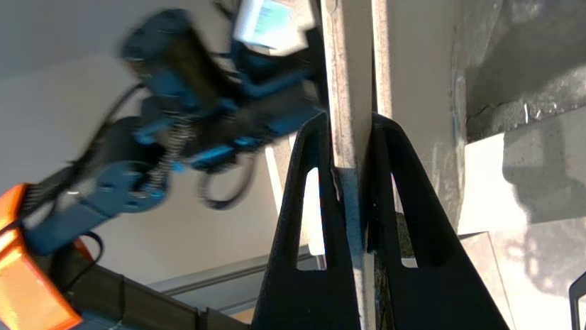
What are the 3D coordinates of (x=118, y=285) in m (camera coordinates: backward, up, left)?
(-0.427, -0.110, 0.159)

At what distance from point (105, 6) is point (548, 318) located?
1378mm

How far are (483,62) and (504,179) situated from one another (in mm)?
315

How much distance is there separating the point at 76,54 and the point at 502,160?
0.646 metres

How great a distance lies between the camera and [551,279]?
130.8 cm

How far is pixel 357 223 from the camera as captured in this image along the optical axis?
0.104 metres

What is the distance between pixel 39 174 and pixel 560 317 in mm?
1337

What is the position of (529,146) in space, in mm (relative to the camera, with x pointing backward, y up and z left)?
(-448, 18, -236)

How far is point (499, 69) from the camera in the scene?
69.8 cm

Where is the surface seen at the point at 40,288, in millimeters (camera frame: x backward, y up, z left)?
(-367, -96, 197)

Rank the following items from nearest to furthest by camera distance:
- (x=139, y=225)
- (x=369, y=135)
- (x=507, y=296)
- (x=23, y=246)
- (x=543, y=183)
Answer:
(x=369, y=135), (x=23, y=246), (x=543, y=183), (x=139, y=225), (x=507, y=296)

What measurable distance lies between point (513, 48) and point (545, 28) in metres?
0.055

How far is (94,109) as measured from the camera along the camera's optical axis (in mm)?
729

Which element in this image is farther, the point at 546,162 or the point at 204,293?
the point at 204,293

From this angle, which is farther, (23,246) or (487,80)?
(487,80)

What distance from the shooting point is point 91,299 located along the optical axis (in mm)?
398

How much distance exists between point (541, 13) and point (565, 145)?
30.6 cm

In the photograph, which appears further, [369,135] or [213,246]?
[213,246]

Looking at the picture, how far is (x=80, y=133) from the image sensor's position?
716 mm

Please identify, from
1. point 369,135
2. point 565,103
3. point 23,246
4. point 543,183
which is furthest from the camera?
point 565,103

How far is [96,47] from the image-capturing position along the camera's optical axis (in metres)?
0.750

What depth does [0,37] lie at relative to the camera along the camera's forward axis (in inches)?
26.97

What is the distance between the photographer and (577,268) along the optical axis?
1.247 metres
